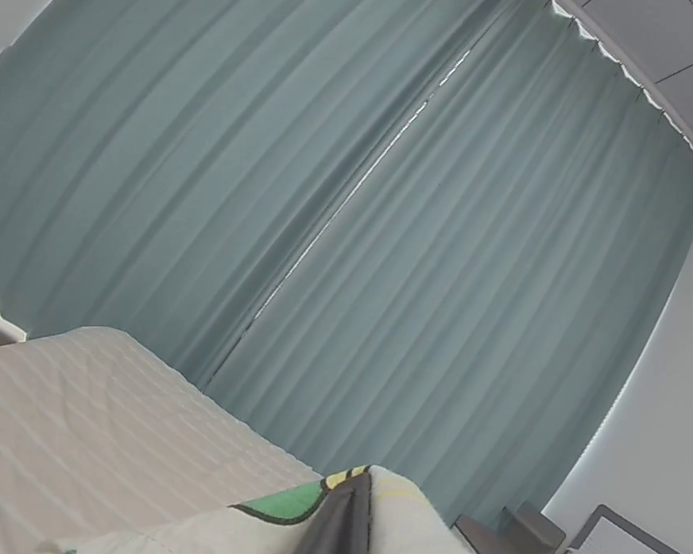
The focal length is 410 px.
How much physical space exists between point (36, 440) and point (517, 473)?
6.146ft

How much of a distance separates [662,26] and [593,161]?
814 mm

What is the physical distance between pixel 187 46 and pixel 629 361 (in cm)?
257.9

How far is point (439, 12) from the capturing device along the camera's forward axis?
66.92 inches

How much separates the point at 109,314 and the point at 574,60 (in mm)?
2507

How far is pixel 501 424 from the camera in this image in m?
1.709

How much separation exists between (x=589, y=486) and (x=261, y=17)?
2.595 meters

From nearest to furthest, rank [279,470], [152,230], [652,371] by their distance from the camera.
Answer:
[279,470], [152,230], [652,371]

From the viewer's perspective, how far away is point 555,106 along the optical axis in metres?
1.785

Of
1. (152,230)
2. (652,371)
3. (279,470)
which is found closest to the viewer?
(279,470)

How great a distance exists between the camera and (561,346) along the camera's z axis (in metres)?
1.761

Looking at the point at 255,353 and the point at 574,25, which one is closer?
the point at 255,353

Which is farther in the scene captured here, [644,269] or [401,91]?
[644,269]

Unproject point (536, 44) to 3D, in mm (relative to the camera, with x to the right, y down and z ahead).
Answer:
(952, -1180, 1781)

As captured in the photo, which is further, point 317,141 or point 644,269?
point 644,269

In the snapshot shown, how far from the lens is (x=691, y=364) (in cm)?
150.2

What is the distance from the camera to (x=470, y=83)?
1.714 m

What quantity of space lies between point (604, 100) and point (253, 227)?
6.232ft

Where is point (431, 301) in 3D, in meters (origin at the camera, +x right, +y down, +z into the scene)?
(0.347, 0.102, 1.668)

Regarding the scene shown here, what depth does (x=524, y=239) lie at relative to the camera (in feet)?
5.706

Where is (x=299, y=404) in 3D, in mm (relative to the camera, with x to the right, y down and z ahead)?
(-188, 500, 1582)

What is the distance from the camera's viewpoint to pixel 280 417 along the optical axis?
5.148 ft

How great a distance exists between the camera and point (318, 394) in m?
1.593
